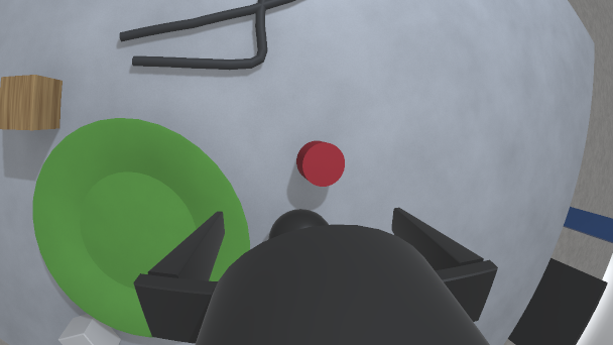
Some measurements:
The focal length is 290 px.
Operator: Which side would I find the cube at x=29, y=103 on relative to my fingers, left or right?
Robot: left
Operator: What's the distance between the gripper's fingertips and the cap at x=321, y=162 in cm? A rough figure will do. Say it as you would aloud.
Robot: five centimetres
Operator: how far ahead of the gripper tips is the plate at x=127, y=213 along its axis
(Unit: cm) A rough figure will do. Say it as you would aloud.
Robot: three centimetres
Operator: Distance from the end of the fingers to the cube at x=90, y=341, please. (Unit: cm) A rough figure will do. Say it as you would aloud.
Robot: eighteen centimetres
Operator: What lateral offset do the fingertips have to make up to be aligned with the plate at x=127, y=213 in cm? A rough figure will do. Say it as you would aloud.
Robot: left: twelve centimetres
